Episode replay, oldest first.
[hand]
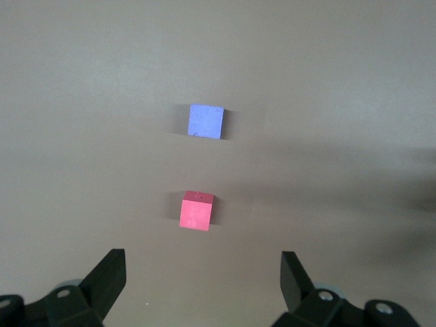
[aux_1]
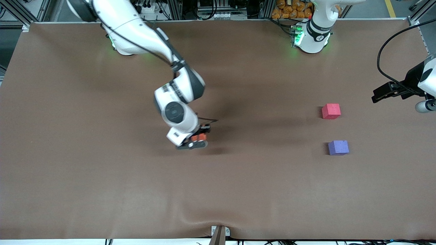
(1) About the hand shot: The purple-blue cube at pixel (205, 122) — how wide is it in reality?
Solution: 2.5 inches
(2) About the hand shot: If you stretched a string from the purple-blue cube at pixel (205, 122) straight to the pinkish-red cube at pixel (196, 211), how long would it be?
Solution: 7.0 inches
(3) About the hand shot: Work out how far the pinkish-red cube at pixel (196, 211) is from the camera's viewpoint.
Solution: 20.8 inches
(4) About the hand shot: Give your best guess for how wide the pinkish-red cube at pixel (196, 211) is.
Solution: 2.5 inches
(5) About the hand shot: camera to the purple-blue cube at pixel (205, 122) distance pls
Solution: 19.3 inches
